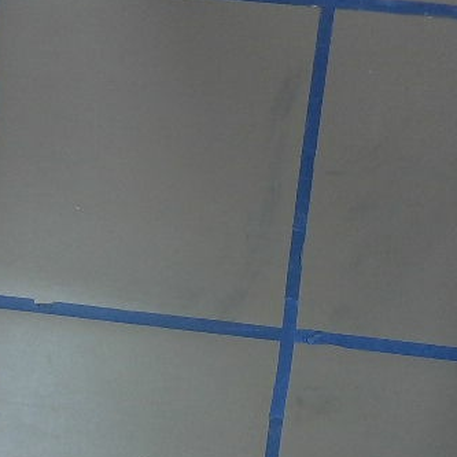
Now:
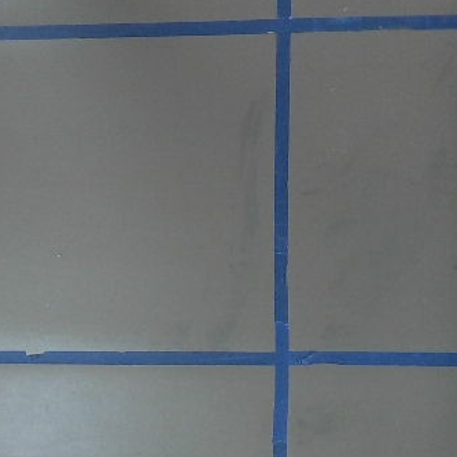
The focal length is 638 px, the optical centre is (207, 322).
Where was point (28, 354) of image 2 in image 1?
[36, 303]
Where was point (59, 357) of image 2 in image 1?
[67, 309]
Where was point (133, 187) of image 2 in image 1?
[160, 147]
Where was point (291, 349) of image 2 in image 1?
[298, 326]
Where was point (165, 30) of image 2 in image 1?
out of view
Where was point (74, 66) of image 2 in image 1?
[114, 17]
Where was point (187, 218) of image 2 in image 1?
[210, 185]
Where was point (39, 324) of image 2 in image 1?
[50, 274]
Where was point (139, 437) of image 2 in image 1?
[138, 397]
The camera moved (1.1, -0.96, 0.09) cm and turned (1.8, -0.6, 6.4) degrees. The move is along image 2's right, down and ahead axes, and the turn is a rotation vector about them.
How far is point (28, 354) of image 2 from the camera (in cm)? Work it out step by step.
Match in image 1: (36, 303)
Lens distortion: small
With the camera's turn undone = (36, 303) rotated by (-1.8, 0.6, -6.4) degrees = (43, 342)
Parallax in x = 43 - 28 = 15 px
Pixels from centre = 43 - 207 = -164 px
Depth = (focal length * move right - pixels from centre * move ahead) / parallax = (638 * 1.1 - (-164) * 0.09) / 15 = (701.8 - (-14.76)) / 15 = 716.56 / 15 = 47.8 cm
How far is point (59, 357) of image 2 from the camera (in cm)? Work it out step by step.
Match in image 1: (67, 309)
Lens distortion: small
With the camera's turn undone = (67, 309) rotated by (-1.8, 0.6, -6.4) degrees = (74, 344)
Parallax in x = 74 - 59 = 15 px
Pixels from centre = 74 - 207 = -133 px
Depth = (focal length * move right - pixels from centre * move ahead) / parallax = (638 * 1.1 - (-133) * 0.09) / 15 = (701.8 - (-11.97)) / 15 = 713.77 / 15 = 47.6 cm
